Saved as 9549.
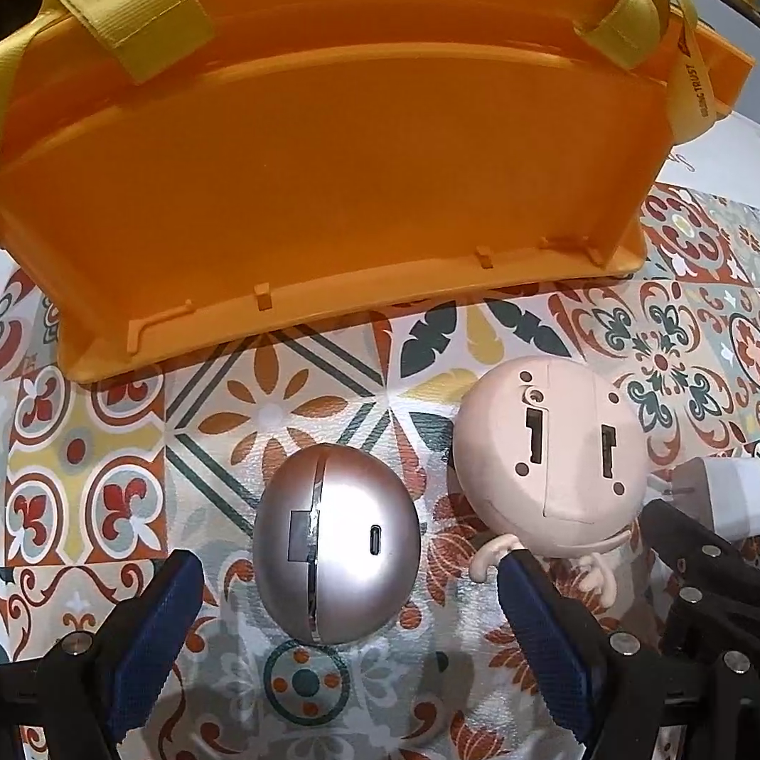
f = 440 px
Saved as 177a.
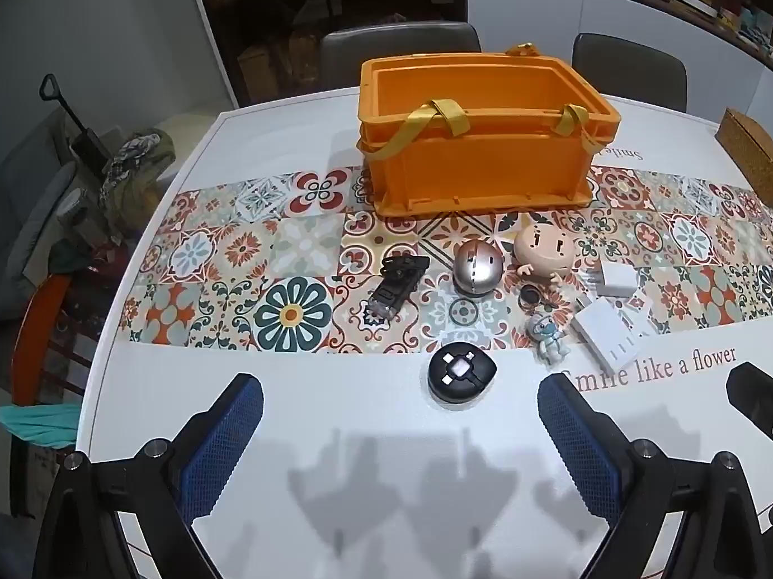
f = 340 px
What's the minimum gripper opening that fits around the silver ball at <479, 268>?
roughly 5.3 centimeters

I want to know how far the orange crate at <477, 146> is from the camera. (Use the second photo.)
The camera is 33.7 centimeters from the orange crate at <477, 146>.

